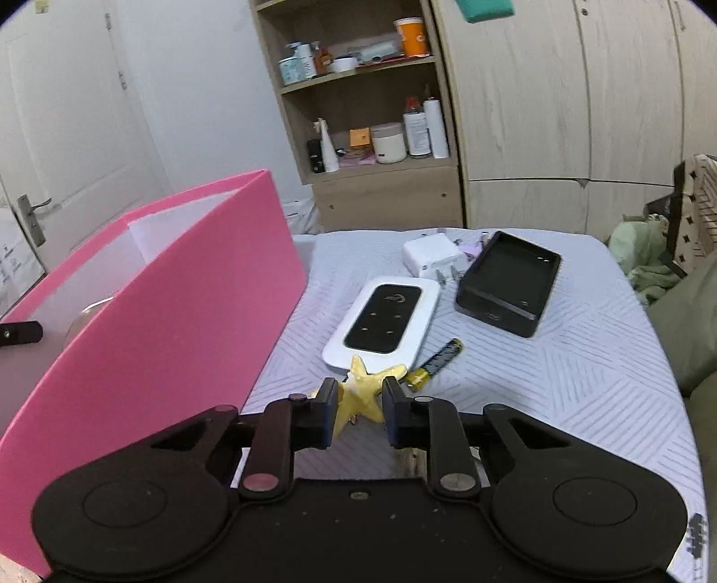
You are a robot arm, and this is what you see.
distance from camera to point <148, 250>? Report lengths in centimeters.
32.3 centimeters.
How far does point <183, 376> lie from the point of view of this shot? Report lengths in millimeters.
152 millimeters.
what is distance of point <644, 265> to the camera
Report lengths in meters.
0.719 meters.
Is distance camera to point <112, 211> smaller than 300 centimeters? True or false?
True.
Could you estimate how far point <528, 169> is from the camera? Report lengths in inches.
31.8 inches.
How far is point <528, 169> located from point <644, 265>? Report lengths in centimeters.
46.3 centimeters.
